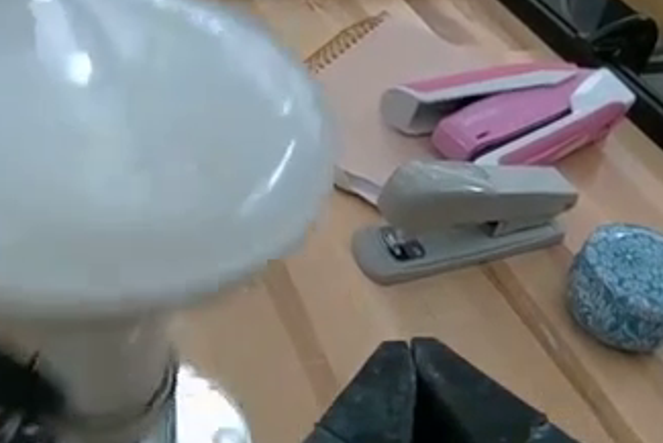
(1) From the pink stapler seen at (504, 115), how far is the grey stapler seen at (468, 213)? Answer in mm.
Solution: 103
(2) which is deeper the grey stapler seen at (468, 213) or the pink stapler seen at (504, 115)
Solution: pink stapler
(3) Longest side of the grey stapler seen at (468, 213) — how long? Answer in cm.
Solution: 11.8
